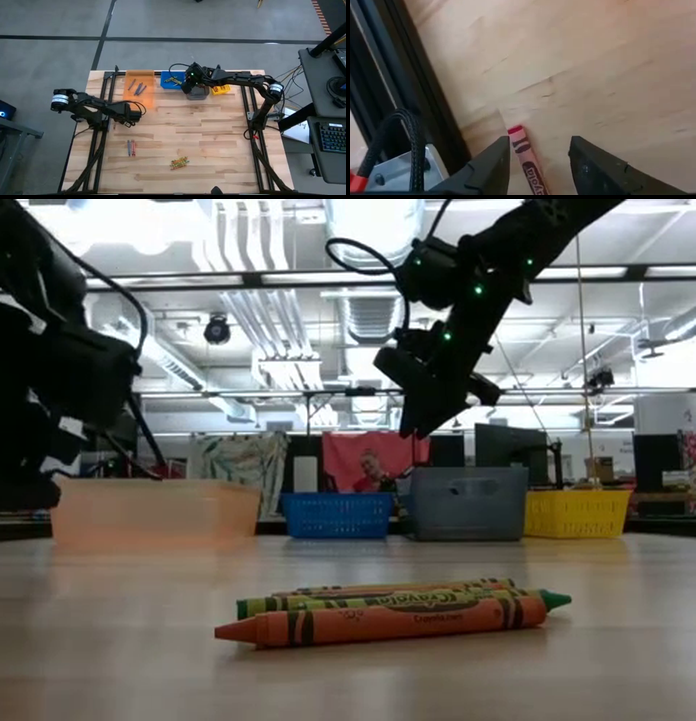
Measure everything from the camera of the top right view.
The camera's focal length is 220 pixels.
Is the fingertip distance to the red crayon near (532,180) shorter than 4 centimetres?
yes
